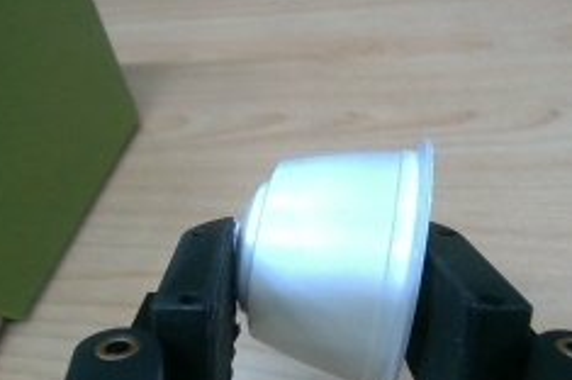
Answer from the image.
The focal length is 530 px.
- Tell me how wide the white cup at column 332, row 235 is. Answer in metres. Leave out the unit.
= 0.032
